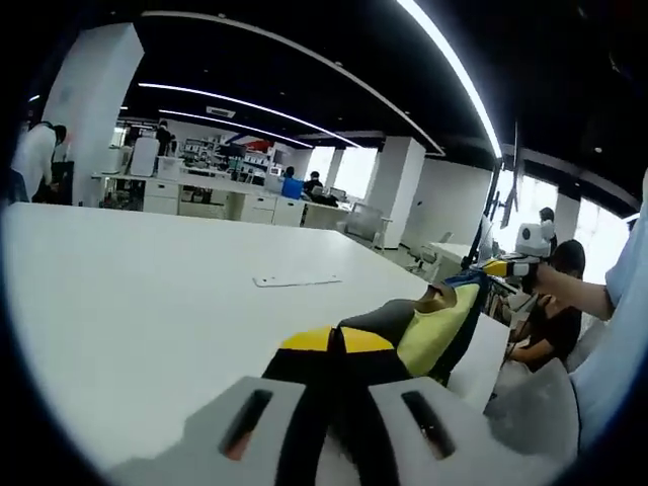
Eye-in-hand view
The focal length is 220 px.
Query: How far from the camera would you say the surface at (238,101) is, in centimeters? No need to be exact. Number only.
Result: 372
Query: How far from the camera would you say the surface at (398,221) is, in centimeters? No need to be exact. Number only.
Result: 463
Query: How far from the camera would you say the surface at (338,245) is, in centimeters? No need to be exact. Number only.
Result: 111
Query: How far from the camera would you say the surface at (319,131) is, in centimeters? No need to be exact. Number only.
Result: 546
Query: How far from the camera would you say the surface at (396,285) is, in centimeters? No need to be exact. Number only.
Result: 79
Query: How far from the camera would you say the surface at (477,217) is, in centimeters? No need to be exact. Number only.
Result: 408
